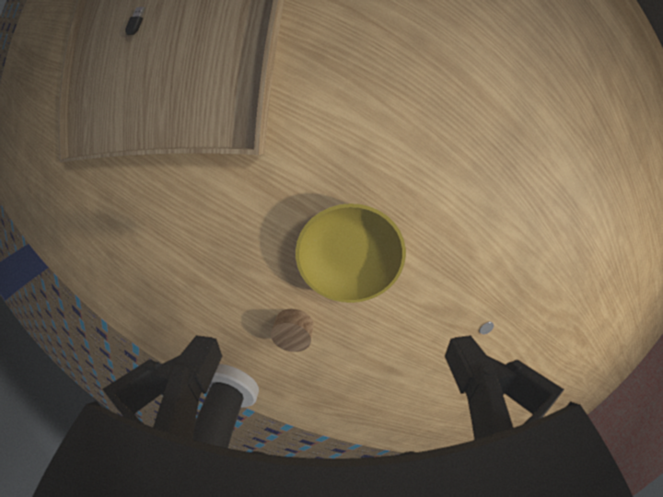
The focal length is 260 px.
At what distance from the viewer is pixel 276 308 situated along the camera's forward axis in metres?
0.270

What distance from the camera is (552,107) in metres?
0.160

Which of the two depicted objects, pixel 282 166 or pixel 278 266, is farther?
pixel 278 266

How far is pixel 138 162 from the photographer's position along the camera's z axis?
8.17 inches

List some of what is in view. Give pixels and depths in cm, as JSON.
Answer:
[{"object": "coin", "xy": [486, 328], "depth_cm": 26.8}, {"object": "bowl", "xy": [350, 253], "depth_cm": 23.3}, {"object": "cylinder", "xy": [292, 330], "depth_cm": 25.1}]

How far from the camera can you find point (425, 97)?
17.6cm

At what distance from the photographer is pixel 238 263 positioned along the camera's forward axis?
9.83 inches

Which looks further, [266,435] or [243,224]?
[266,435]

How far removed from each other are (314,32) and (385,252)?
0.201m

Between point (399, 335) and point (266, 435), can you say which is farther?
point (266, 435)

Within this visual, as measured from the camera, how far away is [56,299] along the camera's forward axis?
4.568ft

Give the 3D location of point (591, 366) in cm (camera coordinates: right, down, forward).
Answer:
(58.4, 26.6, 32.4)

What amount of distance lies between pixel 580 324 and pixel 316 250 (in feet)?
1.439

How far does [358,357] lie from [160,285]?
10.29 inches

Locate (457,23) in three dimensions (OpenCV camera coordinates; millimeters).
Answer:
(107, -191, 142)

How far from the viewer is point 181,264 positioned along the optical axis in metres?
0.255

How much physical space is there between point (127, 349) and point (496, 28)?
241.5 centimetres

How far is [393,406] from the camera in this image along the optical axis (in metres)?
0.345
